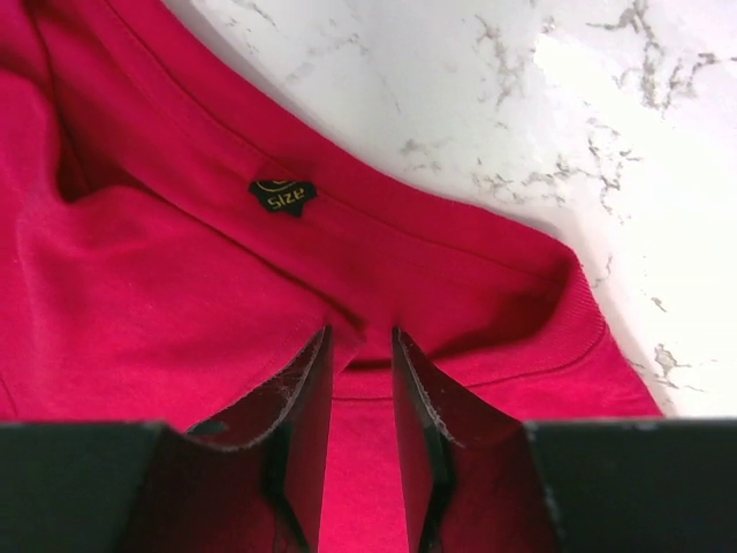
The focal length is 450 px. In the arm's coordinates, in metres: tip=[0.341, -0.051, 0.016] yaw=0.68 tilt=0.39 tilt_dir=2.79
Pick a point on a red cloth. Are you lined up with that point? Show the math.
Red cloth: at (159, 294)
Where the gripper would land: (361, 338)
Gap right in the picture ≈ -0.071 m
Gap up in the picture ≈ 0.011 m
Picture right, in the arm's axes = (cos(yaw), sin(yaw)) = (cos(0.68), sin(0.68)) = (0.778, 0.629)
Picture up, in the arm's axes = (-sin(yaw), cos(yaw)) = (-0.629, 0.778)
Move = gap right × picture right + gap up × picture up = -0.071 × (0.778, 0.629) + 0.011 × (-0.629, 0.778) = (-0.062, -0.036) m
New position = tip + move = (0.341, -0.051) + (-0.062, -0.036) = (0.279, -0.087) m
Length of the move = √((-0.062)² + (-0.036)²) = 0.072 m
Lined up (within 0.02 m)? 0.072 ≥ 0.02, so no
